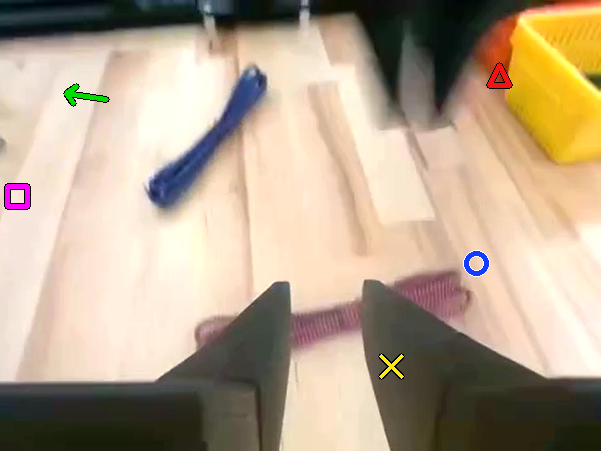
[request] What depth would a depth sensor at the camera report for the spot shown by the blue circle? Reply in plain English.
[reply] Maybe 10.8 inches.
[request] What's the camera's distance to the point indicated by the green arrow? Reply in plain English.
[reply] Its depth is about 15.2 inches.
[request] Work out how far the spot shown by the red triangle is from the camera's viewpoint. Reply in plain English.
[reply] The spot shown by the red triangle sits about 15.3 inches away.
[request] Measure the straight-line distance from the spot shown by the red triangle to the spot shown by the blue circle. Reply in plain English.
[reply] 8.5 inches
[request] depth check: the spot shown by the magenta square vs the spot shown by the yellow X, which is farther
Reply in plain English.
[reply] The spot shown by the magenta square is more distant.
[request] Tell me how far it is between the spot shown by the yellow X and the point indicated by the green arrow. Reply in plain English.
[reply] roughly 16.6 inches
